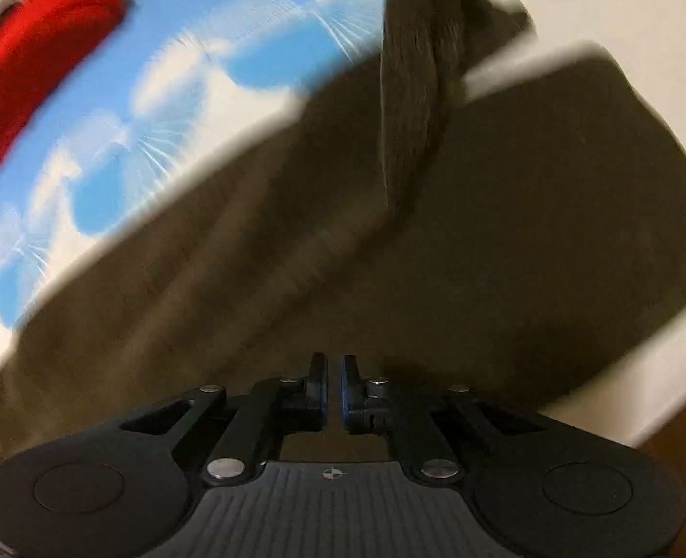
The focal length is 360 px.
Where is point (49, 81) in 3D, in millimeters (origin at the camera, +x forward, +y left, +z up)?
(552, 707, 478)

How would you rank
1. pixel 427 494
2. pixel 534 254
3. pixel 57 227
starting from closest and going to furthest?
pixel 427 494
pixel 534 254
pixel 57 227

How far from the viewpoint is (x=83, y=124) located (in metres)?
0.471

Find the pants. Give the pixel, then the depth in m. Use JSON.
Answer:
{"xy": [506, 244], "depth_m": 0.223}

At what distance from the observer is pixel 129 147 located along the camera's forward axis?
391 millimetres

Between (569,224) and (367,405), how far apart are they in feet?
0.671

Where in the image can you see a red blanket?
(32, 54)

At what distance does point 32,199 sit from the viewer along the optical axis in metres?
0.469

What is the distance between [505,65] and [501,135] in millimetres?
84

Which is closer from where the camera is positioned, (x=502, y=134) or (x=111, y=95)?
(x=502, y=134)

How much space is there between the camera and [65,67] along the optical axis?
555 millimetres

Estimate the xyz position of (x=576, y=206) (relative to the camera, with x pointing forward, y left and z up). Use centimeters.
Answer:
(21.2, -16.5, 5.0)

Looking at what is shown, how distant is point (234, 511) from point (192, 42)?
581 millimetres

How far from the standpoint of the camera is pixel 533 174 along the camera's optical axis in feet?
0.739

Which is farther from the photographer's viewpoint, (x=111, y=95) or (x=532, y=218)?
(x=111, y=95)

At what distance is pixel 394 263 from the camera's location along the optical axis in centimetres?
24.2

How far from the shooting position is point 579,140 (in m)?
0.218

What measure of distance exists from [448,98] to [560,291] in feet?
0.553

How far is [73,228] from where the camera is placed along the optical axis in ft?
1.275
